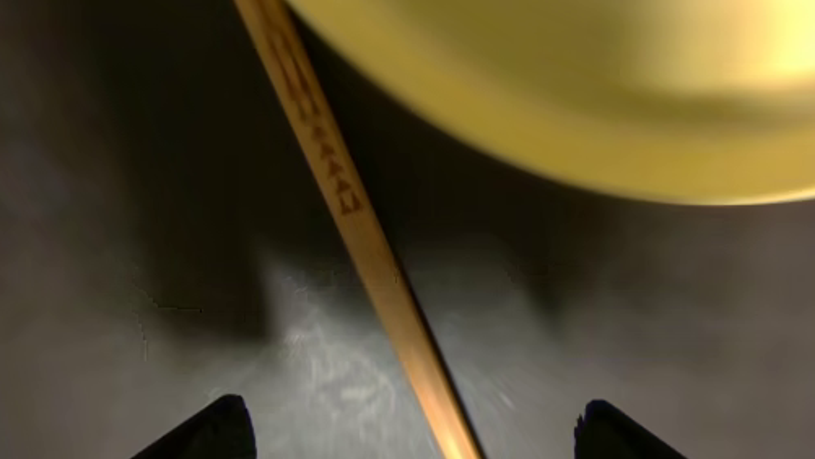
Question: I'm trying to aim at the round pale-yellow plate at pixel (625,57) — tell me the sideways and up/down shift. Roughly is fine.
Answer: Correction is 4 cm to the right and 6 cm up.

Question: Determine the lateral and vertical displacement of the end effector required to align it with the thin wooden chopstick in the gripper's own frame. Roughly is fine.
Answer: It needs 1 cm to the left and 3 cm up.

Question: What forward advance puts the fingertips level with the thin wooden chopstick? Roughly is fine.
Answer: 2 cm or so.

